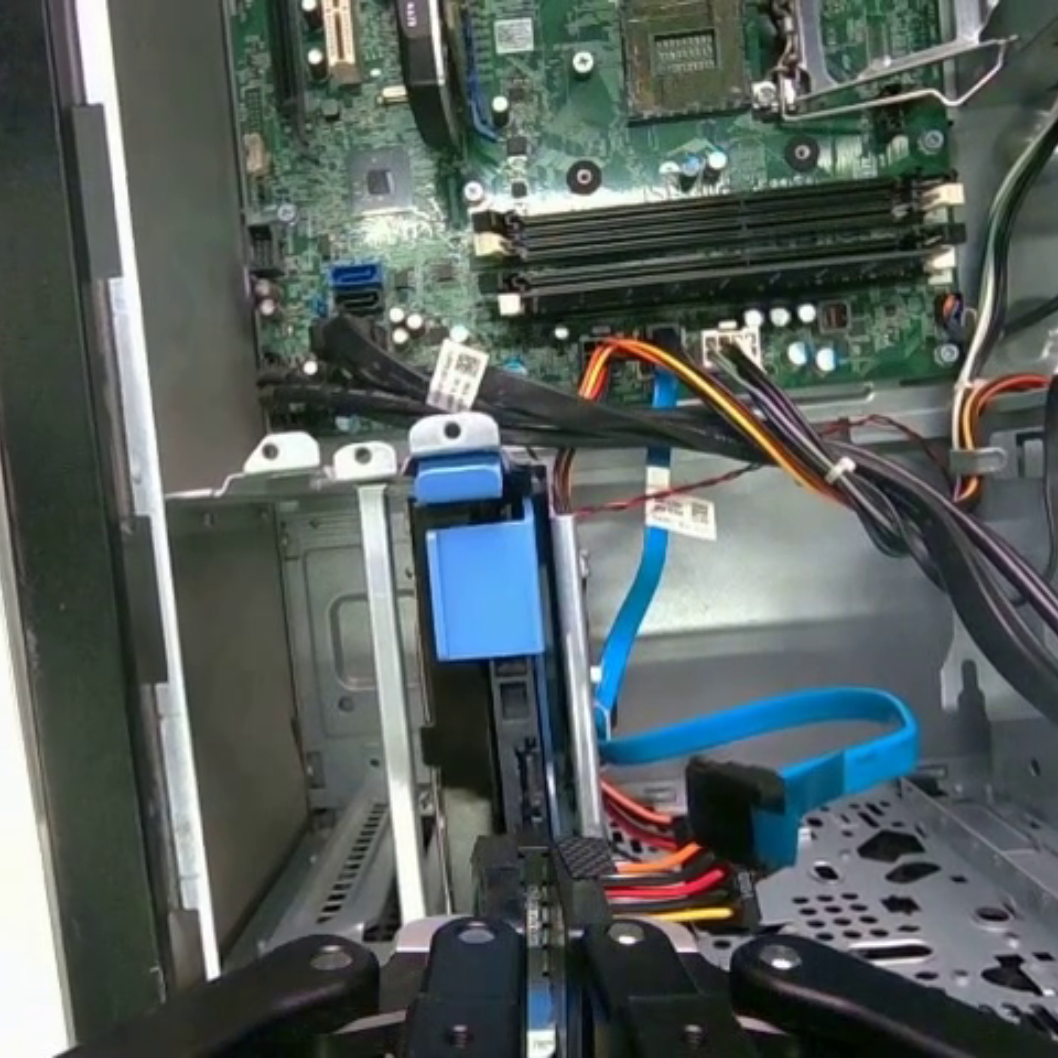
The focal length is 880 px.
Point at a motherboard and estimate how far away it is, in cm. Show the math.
Position in the image: (525, 181)
Edge pixels: (245, 193), (957, 193)
Apparent size = 957 - 245 = 712 px
Real size ≈ 24.1 cm
Depth = focal length * real size / apparent size = 880 * 24.1 / 712 = 29.8 cm
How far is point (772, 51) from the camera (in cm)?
29.9
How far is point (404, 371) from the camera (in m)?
0.25
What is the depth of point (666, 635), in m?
0.33
